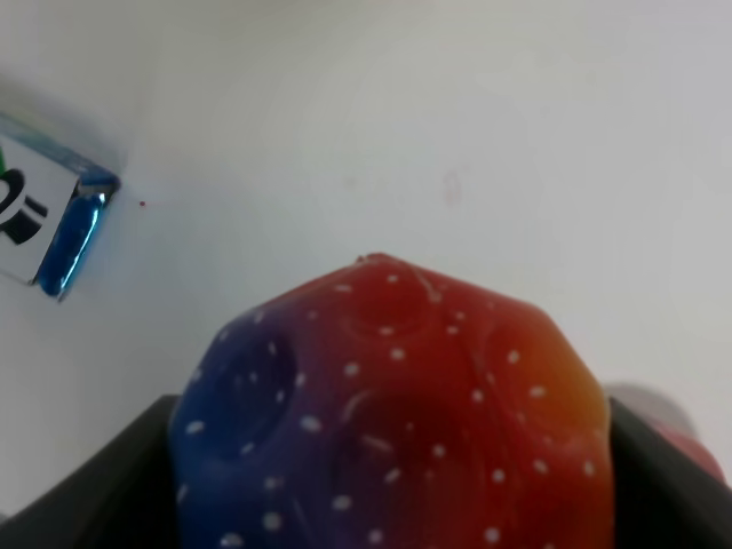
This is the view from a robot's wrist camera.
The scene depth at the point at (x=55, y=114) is 32.4 centimetres.
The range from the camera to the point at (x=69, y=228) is 30.2 centimetres.
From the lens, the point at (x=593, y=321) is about 34.1 centimetres away.
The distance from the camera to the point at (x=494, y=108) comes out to 32.1 centimetres.
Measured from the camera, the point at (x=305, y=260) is 33.6 centimetres away.
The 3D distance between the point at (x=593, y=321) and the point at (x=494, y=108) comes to 11.5 centimetres.
